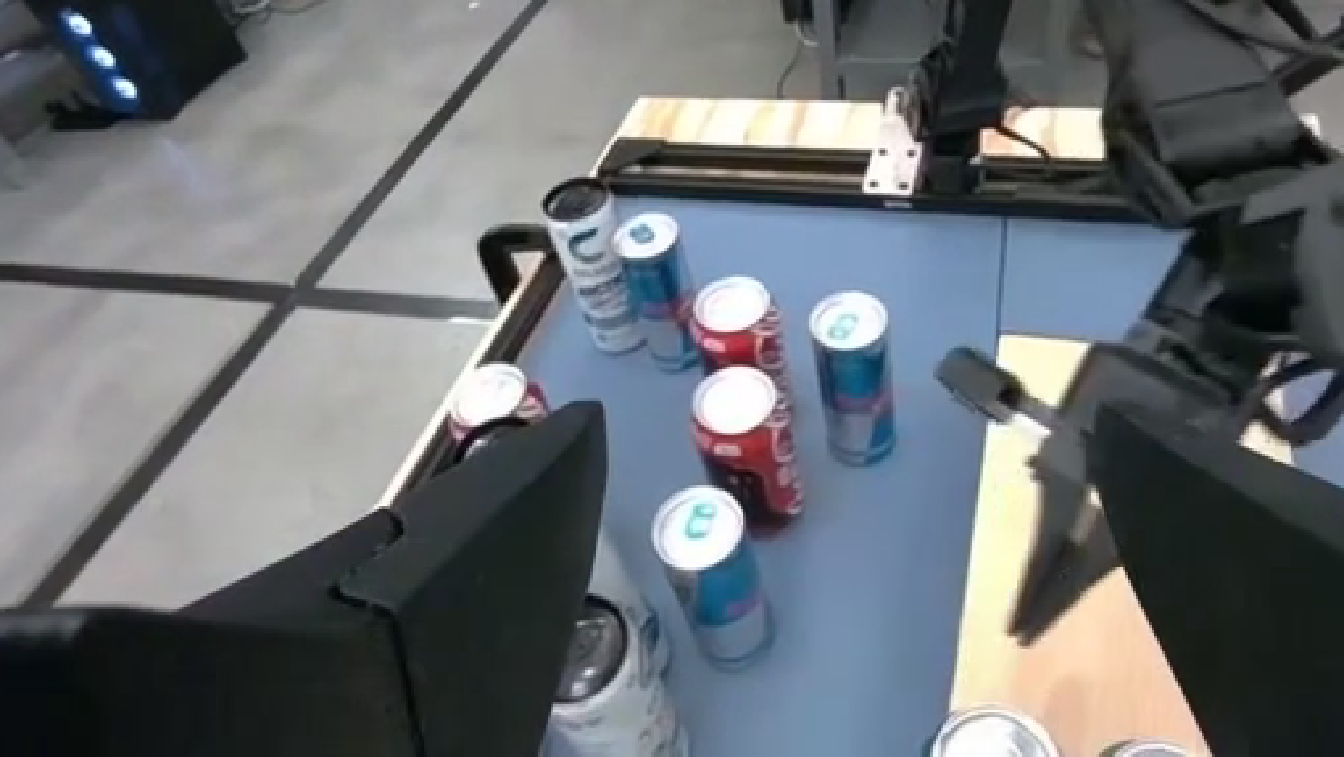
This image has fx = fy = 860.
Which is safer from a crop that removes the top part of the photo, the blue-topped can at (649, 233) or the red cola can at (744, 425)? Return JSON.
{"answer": "the red cola can"}
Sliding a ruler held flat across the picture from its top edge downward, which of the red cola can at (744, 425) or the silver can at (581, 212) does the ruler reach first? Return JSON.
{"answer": "the silver can"}
